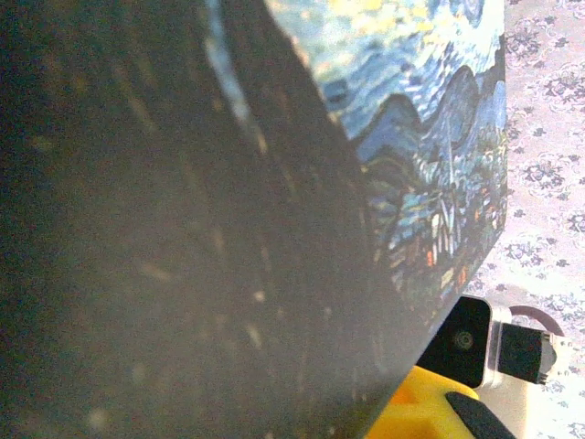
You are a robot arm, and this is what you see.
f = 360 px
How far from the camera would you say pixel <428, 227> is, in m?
Around 0.073 m.
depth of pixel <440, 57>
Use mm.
74 mm.
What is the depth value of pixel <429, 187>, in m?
That's 0.072 m.
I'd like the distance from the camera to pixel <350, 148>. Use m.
I'd estimate 0.054 m.
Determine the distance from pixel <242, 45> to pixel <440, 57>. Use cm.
Best guess: 5.1 cm.
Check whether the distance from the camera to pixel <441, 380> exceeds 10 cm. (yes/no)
No.
